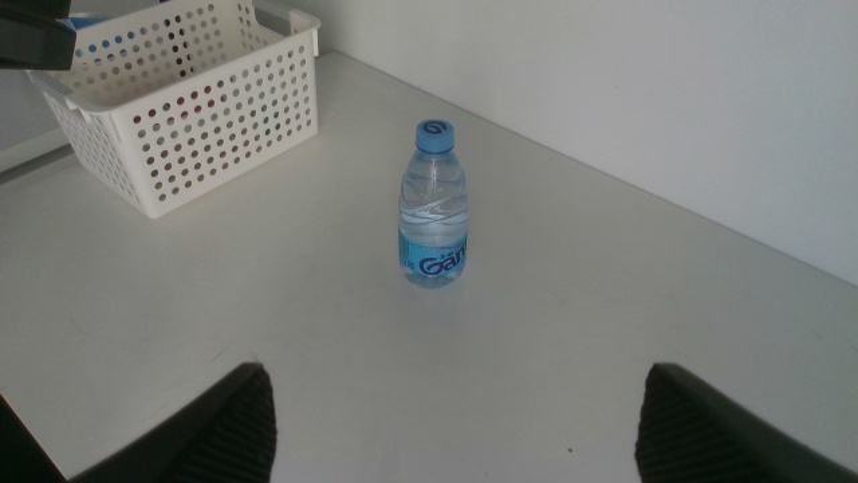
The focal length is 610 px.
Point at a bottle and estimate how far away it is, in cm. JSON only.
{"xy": [433, 193], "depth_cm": 50.9}
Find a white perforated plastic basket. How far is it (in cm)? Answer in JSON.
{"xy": [182, 98], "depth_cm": 58.9}
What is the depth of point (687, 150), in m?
0.645
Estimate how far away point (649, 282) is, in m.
0.603
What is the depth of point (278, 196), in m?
0.694
